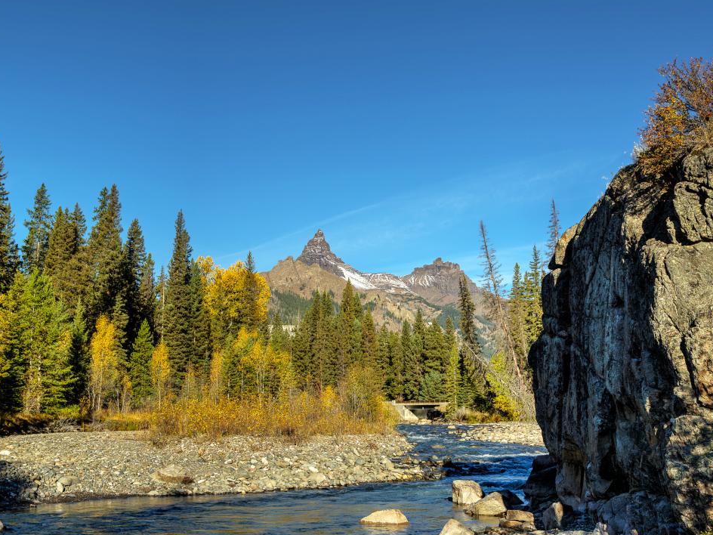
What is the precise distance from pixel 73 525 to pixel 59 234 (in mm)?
58646

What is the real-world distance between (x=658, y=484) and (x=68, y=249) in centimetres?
6930

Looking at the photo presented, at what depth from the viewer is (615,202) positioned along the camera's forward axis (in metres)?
14.5

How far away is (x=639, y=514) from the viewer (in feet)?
37.7

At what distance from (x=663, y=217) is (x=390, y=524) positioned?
11.7 meters

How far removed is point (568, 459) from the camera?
1754 centimetres

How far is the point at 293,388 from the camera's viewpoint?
5502 centimetres

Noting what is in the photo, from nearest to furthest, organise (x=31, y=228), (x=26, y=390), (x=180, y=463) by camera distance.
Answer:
1. (x=180, y=463)
2. (x=26, y=390)
3. (x=31, y=228)

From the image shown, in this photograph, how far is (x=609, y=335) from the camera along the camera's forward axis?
13732 mm

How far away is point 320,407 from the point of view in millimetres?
40024

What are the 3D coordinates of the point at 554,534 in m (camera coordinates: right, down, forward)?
(4.48, 6.09, 12.41)

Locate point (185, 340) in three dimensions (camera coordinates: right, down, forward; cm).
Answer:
(-2289, 975, 7015)

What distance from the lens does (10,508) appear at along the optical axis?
57.9ft

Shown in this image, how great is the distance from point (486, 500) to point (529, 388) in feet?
133

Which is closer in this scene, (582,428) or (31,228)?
(582,428)

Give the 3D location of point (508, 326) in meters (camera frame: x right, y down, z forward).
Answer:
(14.11, 5.48, 50.76)

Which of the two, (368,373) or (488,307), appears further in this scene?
(368,373)

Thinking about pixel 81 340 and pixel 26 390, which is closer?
pixel 26 390

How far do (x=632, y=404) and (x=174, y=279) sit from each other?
231ft

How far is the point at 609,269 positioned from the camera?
14.1 metres

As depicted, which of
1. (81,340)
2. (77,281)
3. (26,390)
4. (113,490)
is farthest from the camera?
(77,281)

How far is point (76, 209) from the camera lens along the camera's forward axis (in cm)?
7226

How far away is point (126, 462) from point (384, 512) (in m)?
13.7
